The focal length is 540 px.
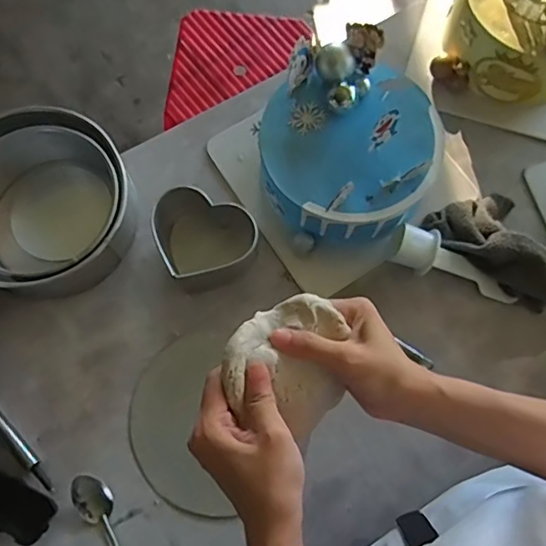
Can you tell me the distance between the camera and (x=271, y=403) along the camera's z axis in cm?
35.4

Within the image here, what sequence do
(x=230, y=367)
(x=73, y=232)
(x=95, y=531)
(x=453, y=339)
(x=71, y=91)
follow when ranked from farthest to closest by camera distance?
(x=71, y=91) → (x=73, y=232) → (x=453, y=339) → (x=95, y=531) → (x=230, y=367)

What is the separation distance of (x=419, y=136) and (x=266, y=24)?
1.847 ft

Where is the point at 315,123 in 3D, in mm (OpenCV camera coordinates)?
(52, -180, 658)

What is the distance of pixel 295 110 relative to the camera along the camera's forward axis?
659mm

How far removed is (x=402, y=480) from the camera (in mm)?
613

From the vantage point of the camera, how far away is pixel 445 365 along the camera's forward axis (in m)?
0.654

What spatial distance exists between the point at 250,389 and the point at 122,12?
158.7 cm

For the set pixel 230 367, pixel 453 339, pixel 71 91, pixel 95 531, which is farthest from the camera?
pixel 71 91

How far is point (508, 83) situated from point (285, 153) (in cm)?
32.1

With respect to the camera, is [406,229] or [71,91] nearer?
[406,229]

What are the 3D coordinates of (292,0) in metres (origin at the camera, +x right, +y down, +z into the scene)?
(0.061, -0.849, 1.696)

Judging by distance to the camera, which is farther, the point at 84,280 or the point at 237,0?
the point at 237,0

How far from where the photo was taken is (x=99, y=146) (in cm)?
65.4

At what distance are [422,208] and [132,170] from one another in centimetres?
39.1

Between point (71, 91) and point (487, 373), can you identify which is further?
point (71, 91)

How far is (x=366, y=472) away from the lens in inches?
24.51

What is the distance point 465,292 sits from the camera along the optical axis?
0.672 metres

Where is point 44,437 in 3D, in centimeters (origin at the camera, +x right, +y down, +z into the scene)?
(-26.4, 19.0, 62.9)

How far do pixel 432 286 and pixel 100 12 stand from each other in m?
1.419

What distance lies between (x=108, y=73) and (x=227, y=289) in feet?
3.834

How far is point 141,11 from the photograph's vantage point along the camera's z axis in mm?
1632

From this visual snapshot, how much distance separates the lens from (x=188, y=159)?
28.86 inches
